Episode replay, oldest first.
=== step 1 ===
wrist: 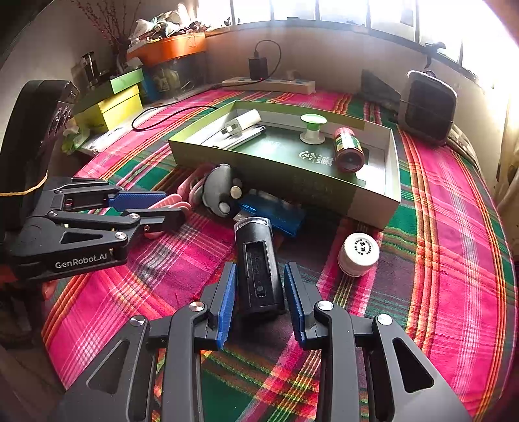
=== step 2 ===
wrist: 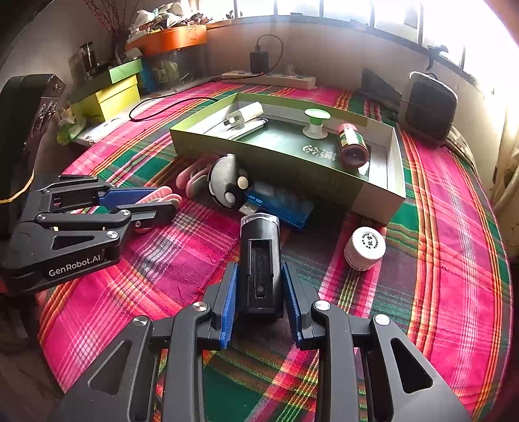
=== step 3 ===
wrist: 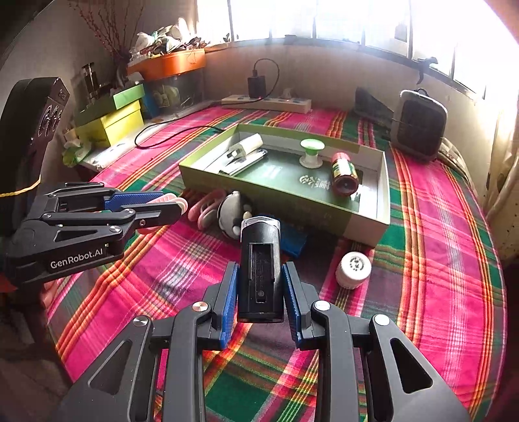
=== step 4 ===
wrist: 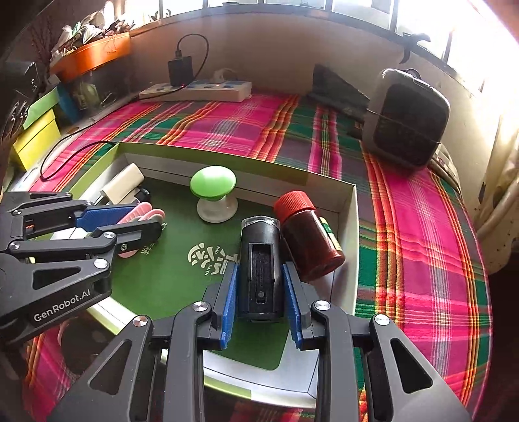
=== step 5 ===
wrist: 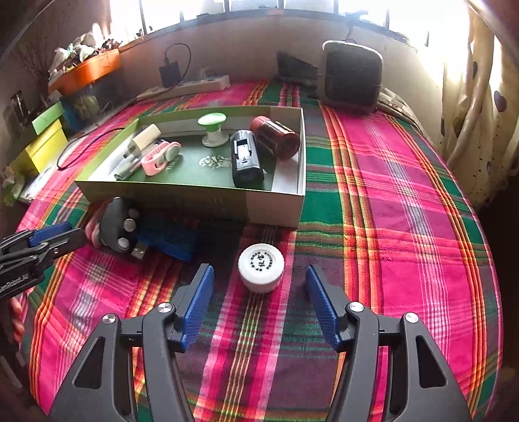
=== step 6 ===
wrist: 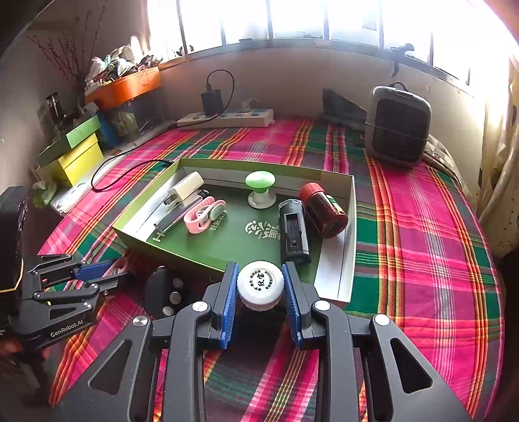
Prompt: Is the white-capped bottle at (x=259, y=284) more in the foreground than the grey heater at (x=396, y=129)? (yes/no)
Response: yes

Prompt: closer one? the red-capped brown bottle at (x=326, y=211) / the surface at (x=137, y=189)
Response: the red-capped brown bottle at (x=326, y=211)

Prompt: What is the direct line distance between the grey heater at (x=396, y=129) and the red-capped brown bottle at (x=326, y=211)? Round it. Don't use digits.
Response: twenty-two centimetres

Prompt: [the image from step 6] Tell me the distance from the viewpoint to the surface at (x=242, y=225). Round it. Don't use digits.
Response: twenty-two centimetres

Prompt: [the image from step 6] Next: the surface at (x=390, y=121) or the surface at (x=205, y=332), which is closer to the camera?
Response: the surface at (x=205, y=332)

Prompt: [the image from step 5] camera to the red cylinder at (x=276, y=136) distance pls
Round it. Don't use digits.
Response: eighteen centimetres

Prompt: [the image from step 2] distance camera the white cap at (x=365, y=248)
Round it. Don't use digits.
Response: twelve centimetres

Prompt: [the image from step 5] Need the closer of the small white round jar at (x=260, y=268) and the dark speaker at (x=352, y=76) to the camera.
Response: the small white round jar

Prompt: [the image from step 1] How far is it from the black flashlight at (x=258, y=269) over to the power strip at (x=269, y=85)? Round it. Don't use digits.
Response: fifty centimetres

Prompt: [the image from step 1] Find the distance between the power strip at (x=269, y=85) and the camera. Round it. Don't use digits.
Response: forty-four centimetres

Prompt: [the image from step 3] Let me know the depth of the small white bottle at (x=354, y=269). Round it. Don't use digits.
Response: fourteen centimetres

